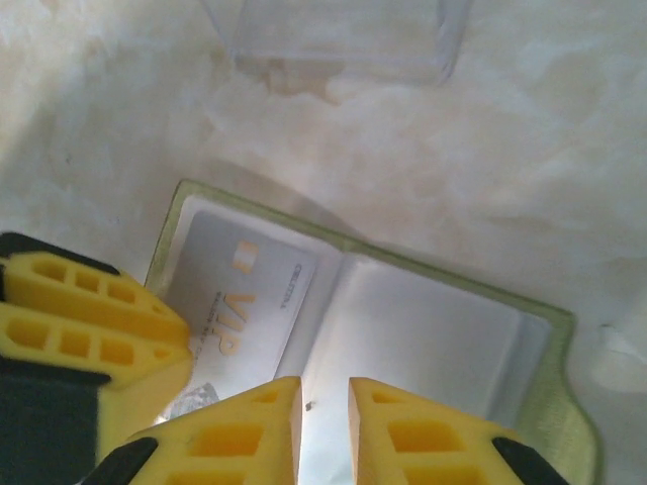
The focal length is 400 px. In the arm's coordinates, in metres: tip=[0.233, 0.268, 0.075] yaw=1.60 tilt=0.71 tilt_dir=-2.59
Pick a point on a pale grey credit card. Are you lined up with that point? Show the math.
Pale grey credit card: pixel (241, 282)
Where the gripper would land if it went straight down: (383, 366)
Gap right in the image ~ -0.054 m
Gap up in the image ~ 0.032 m
Image right, in the arm's axes = (cos(yaw), sin(yaw)) = (cos(1.60), sin(1.60)) = (-0.029, 1.000)
Image up, in the arm's axes = (-sin(yaw), cos(yaw)) = (-1.000, -0.029)
Move = gap right * image right + gap up * image up = -0.054 * (-0.029, 1.000) + 0.032 * (-1.000, -0.029) = (-0.030, -0.055) m
Target = tip + move = (0.233, 0.268) + (-0.030, -0.055) = (0.203, 0.213) m
Distance to move = sqrt((-0.030)**2 + (-0.055)**2) = 0.063 m
Lined up (within 0.02 m)? 0.063 >= 0.02, so no
